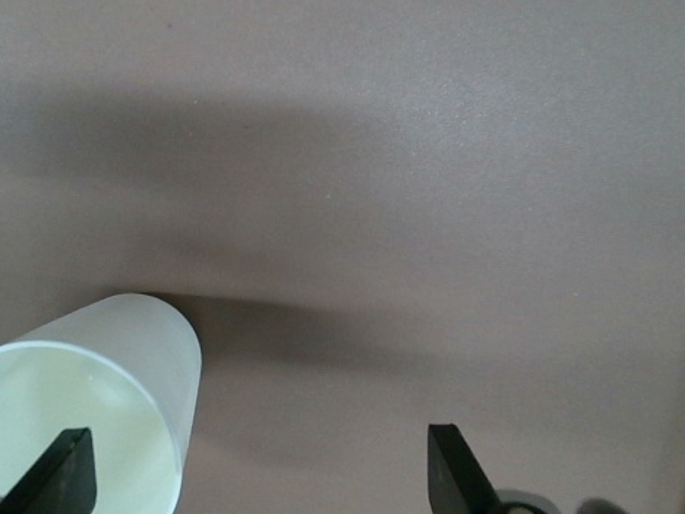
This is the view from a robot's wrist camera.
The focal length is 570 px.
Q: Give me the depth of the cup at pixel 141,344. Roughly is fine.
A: 0.18m
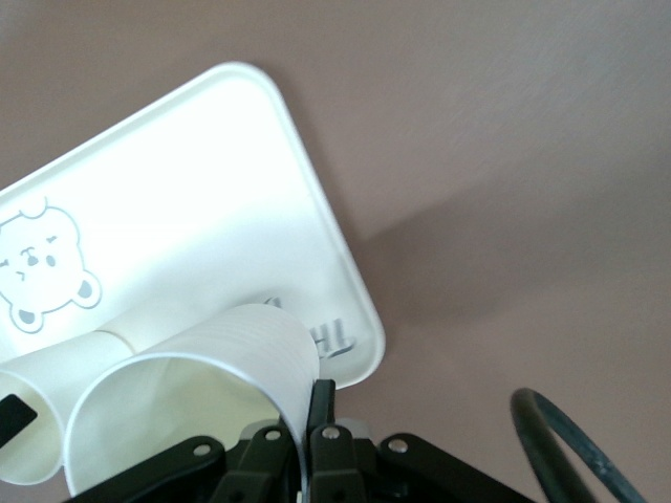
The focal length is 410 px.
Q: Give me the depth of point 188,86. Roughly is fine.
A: 0.25m
